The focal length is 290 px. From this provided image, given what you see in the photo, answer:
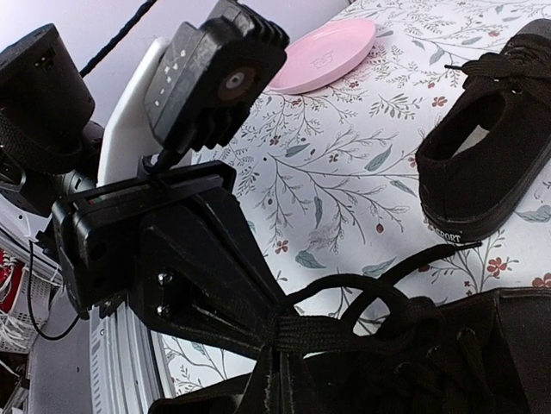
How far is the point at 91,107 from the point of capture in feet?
0.453

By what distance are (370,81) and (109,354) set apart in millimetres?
490

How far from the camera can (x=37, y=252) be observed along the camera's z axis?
0.544 metres

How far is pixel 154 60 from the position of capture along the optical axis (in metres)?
0.086

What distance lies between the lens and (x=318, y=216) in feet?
0.849

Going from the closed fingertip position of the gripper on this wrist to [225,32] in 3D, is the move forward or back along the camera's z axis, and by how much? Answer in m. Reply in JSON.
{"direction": "back", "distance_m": 0.021}

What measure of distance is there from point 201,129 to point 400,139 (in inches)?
8.37

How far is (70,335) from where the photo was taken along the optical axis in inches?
16.56

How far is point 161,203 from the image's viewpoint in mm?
110

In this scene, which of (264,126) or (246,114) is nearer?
(246,114)

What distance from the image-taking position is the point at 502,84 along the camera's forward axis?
14.2 cm

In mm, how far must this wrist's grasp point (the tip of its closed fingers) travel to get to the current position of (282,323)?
12

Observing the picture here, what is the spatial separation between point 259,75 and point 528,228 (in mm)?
186

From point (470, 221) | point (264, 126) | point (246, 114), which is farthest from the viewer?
point (264, 126)

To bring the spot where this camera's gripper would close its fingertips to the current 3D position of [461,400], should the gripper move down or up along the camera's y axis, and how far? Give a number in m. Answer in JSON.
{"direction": "down", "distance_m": 0.027}

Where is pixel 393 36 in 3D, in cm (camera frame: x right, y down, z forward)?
(17.4, -25.1, 36.5)

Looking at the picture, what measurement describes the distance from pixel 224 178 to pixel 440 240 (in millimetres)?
148

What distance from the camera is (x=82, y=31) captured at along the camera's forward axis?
16.18 inches

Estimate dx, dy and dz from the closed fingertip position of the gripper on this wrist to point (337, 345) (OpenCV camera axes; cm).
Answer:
(2.0, -0.3, 0.1)

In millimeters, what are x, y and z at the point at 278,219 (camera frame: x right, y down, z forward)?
(2, 14, 286)

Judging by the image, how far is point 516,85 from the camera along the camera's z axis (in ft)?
0.446

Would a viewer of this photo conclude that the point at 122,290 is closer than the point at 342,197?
Yes

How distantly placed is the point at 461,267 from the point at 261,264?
13.4cm

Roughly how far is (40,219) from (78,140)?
0.290m

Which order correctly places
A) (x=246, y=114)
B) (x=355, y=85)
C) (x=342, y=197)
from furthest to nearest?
(x=355, y=85)
(x=342, y=197)
(x=246, y=114)

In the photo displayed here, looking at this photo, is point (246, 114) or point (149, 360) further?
point (149, 360)

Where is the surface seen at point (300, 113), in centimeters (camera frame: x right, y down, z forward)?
(3.1, -12.3, 37.9)
